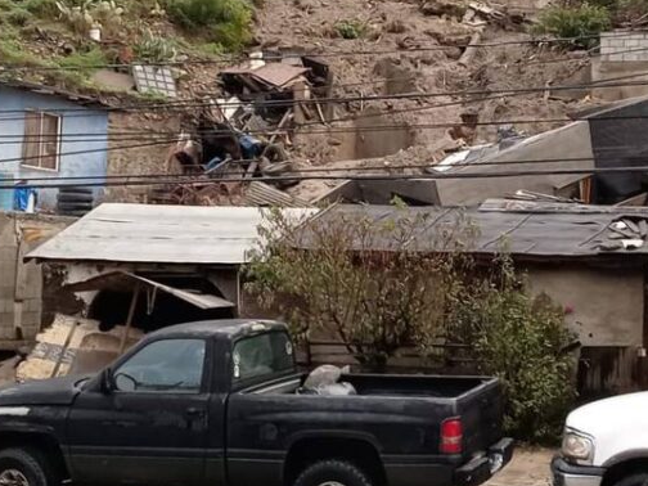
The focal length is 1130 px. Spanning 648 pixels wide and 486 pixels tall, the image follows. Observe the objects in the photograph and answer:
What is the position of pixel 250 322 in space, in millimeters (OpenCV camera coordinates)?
(-694, 742, 10569)

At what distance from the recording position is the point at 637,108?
22.8m

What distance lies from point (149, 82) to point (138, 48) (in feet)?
11.6

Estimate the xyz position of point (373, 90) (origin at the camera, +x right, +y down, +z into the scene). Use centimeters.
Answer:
(157, -482, 3579)

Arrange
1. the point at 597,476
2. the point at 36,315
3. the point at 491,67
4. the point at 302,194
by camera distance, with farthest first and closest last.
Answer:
the point at 491,67, the point at 302,194, the point at 36,315, the point at 597,476

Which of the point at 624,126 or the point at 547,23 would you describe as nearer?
the point at 624,126

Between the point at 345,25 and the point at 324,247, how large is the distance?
2693 centimetres

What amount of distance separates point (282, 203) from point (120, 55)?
1173 centimetres

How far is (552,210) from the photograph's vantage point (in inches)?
696

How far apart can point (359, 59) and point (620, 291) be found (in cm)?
2310

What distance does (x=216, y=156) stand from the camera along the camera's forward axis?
29.6m

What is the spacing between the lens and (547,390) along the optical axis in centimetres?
1434

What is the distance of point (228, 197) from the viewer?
26.6 m

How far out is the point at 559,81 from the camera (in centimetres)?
3213

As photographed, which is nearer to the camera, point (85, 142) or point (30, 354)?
point (30, 354)

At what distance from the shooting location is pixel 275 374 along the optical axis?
1054cm

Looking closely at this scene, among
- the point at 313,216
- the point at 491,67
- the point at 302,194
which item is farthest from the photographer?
the point at 491,67

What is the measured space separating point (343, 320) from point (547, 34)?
22705 mm

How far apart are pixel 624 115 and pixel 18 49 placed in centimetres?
1753

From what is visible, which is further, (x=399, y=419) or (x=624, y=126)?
(x=624, y=126)

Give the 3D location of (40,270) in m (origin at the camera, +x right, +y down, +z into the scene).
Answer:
(-5.28, 0.51, 20.92)

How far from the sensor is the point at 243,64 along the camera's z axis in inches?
1368

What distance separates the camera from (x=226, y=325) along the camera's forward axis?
1024cm
